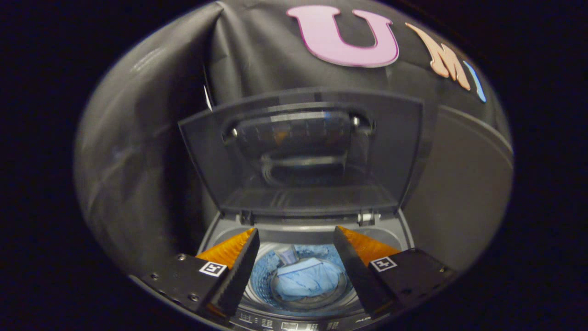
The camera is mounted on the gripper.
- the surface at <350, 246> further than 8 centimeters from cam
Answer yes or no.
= Yes
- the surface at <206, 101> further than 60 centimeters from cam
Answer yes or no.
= No
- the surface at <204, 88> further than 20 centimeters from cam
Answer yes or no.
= Yes
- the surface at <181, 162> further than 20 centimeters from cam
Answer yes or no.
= Yes
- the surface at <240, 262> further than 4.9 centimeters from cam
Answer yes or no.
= Yes
